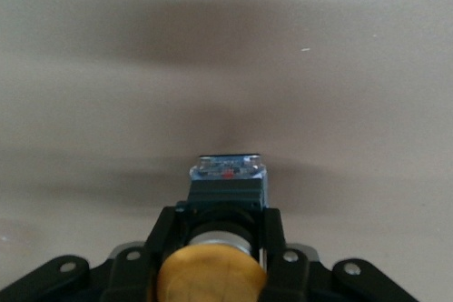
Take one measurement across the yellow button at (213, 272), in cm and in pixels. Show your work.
Actual span ≈ 3.5 cm
Edge pixels: (159, 272), (266, 272)
Span in pixels = 266 − 159 = 107 px
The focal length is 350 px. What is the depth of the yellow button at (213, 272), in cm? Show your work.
Distance from the camera = focal length × actual span ÷ span in pixels = 350 × 3.5 ÷ 107 = 11.4 cm
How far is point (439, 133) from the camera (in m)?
0.18
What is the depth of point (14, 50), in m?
0.17
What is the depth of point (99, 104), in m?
0.17
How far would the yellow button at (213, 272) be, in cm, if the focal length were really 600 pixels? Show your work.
Distance from the camera = focal length × actual span ÷ span in pixels = 600 × 3.5 ÷ 107 = 19.6 cm
